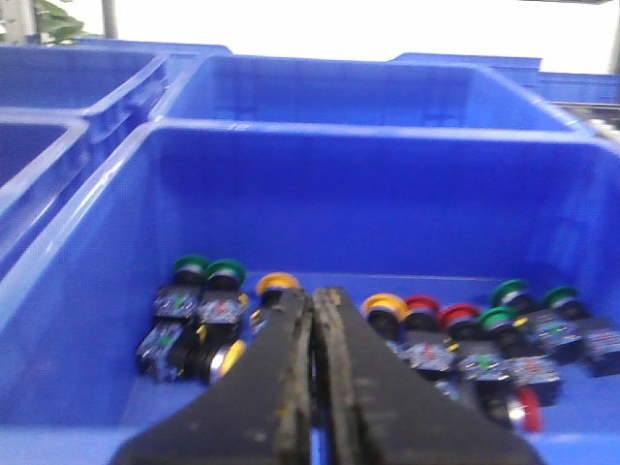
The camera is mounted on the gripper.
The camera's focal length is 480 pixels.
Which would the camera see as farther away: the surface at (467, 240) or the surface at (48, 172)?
surface at (467, 240)
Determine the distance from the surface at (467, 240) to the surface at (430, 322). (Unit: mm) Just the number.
116
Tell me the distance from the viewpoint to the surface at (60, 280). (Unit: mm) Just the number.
246
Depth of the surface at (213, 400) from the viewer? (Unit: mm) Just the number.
67
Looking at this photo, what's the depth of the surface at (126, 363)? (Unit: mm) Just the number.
340
